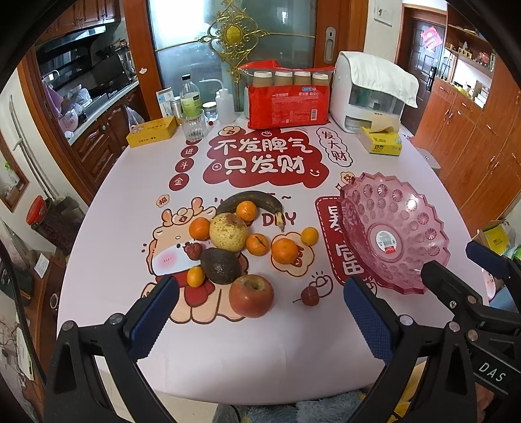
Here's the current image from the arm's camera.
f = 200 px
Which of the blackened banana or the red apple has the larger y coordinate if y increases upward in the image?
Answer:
the blackened banana
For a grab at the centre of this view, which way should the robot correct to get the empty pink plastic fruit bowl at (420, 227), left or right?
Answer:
right
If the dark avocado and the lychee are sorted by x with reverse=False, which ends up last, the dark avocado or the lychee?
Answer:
the lychee
